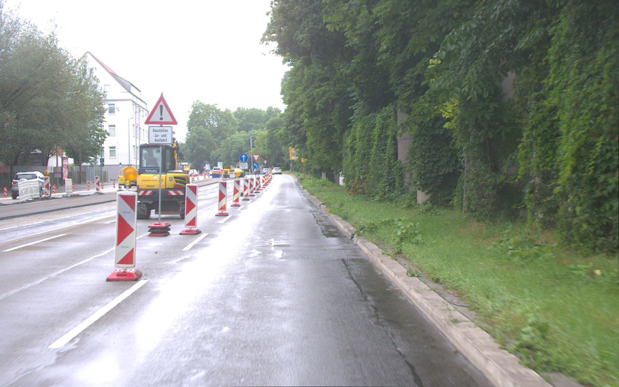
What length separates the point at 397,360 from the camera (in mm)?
9237

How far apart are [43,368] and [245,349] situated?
1.85 meters

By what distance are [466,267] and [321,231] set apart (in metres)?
13.8

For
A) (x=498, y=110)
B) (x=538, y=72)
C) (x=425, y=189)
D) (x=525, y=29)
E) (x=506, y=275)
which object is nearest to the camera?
(x=506, y=275)

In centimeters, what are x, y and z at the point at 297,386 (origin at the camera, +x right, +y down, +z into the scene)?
(-7, 144, 810)

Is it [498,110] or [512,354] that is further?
[498,110]

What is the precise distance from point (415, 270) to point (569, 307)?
6.29 meters

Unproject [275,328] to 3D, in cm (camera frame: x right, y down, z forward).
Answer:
(-32, 138, 1105)

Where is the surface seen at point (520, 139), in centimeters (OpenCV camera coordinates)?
(455, -106, 2358)

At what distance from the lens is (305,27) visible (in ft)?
143

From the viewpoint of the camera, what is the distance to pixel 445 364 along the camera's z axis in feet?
29.5

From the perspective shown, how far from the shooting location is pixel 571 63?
53.5 feet

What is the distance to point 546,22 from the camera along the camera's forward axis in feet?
64.6

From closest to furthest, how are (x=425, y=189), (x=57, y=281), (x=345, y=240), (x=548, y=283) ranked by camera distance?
1. (x=548, y=283)
2. (x=57, y=281)
3. (x=345, y=240)
4. (x=425, y=189)

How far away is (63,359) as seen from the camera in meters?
9.37

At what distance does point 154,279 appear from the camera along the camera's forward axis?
16101 mm

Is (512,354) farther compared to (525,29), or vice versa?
(525,29)

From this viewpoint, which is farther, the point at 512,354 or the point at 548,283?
the point at 548,283

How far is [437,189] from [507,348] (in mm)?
27877

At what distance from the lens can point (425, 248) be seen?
17.8 metres

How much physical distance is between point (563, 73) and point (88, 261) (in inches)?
346

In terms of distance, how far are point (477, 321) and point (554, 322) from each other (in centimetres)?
124

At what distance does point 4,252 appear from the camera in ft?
69.2
